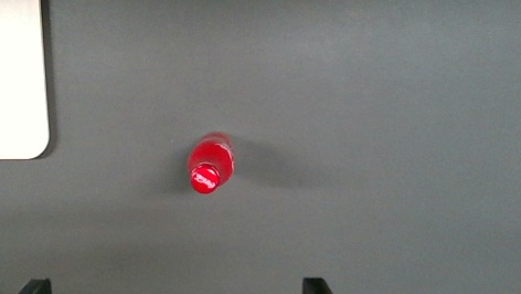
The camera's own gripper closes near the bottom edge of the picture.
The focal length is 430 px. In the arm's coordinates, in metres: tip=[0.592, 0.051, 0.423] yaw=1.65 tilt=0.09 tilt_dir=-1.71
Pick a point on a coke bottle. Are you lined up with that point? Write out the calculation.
Coke bottle: pixel (210, 164)
Going straight down, the gripper lands at: (214, 164)
Gap right in the image ≈ -0.004 m
Gap up in the image ≈ 0.000 m
Image right, in the arm's axes = (cos(yaw), sin(yaw)) = (cos(1.65), sin(1.65)) = (-0.079, 0.997)
Image up, in the arm's axes = (-sin(yaw), cos(yaw)) = (-0.997, -0.079)
Move = gap right × image right + gap up × image up = -0.004 × (-0.079, 0.997) + 0.000 × (-0.997, -0.079) = (0.000, -0.004) m
New position = tip + move = (0.592, 0.051) + (0.000, -0.004) = (0.592, 0.047) m
Length of the move = √(0.000² + (-0.004)²) = 0.004 m
Lined up (within 0.02 m)? 0.004 < 0.02, so yes
